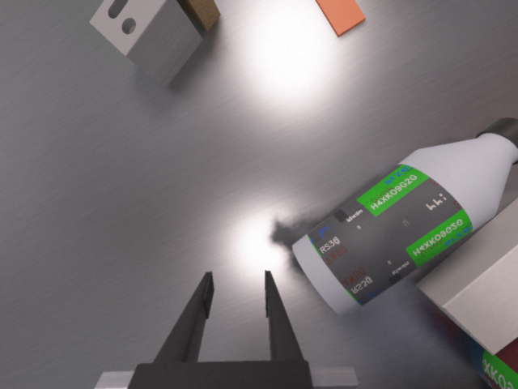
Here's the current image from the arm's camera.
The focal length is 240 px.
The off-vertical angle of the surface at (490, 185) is 58°.
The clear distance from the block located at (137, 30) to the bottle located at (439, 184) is 0.208 metres.
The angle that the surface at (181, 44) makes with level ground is 90°.
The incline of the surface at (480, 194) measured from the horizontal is 12°.
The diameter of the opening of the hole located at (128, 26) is 0.014 metres.
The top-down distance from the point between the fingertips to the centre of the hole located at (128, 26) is 0.219 metres.
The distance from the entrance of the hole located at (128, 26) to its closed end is 0.008 metres.
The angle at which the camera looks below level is 77°.
